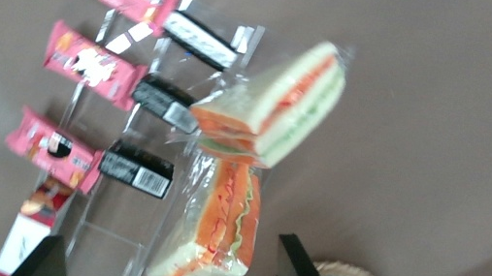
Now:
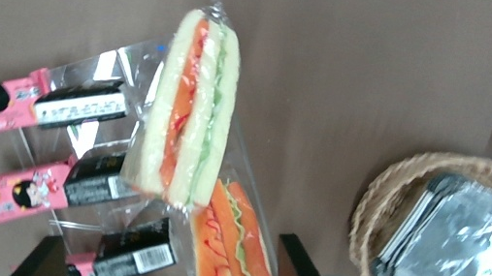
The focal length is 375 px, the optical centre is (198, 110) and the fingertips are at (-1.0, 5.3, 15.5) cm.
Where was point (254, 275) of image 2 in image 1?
[243, 241]
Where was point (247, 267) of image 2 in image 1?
[241, 233]
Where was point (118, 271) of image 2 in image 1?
[119, 171]
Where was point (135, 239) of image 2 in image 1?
[146, 159]
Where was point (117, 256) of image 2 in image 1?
[129, 159]
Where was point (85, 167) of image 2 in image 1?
[160, 81]
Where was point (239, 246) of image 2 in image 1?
[241, 217]
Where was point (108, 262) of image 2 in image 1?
[118, 158]
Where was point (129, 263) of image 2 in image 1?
[131, 171]
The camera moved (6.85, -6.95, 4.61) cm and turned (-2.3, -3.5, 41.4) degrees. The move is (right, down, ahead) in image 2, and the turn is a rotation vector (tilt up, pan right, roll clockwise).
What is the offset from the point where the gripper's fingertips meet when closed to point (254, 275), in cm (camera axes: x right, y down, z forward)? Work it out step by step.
Same point in image 1: (243, 241)
Lens distortion: small
Without the rotation = (243, 241) rotated by (2.3, 3.5, -41.4) degrees = (335, 157)
Parallax in y = 157 − 275 = -118 px
Pixels from centre = 157 − 110 = 47 px
Depth = (focal length × move down − pixels from centre × move ahead) / parallax = (375 × (-6.95) − 47 × 4.61) / (-118) = (-2606.25 − 216.67) / (-118) = -2822.92 / (-118) = 23.9 cm
Right of the camera = (x − centre x) × depth / focal length = (254 − 198) × 23.9 / 375 = 3.6 cm
Down from the camera = (y − centre y) × depth / focal length = (275 − 110) × 23.9 / 375 = 10.5 cm
Offset = (right, down, depth) − fingertips = (3.6, 10.5, 23.9) − (-1.0, 5.3, 15.5) = (4.6, 5.2, 8.4) cm
Would closing now pinch that exact spot? no
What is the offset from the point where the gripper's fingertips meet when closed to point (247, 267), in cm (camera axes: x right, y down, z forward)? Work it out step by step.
Same point in image 1: (241, 233)
Lens distortion: small
Without the rotation = (241, 233) rotated by (2.3, 3.5, -41.4) degrees = (328, 152)
Parallax in y = 152 − 267 = -115 px
Pixels from centre = 152 − 110 = 42 px
Depth = (focal length × move down − pixels from centre × move ahead) / parallax = (375 × (-6.95) − 42 × 4.61) / (-115) = (-2606.25 − 193.62) / (-115) = -2799.87 / (-115) = 24.3 cm
Right of the camera = (x − centre x) × depth / focal length = (247 − 198) × 24.3 / 375 = 3.2 cm
Down from the camera = (y − centre y) × depth / focal length = (267 − 110) × 24.3 / 375 = 10.2 cm
Offset = (right, down, depth) − fingertips = (3.2, 10.2, 24.3) − (-1.0, 5.3, 15.5) = (4.2, 4.9, 8.8) cm
Would closing now pinch that exact spot? no
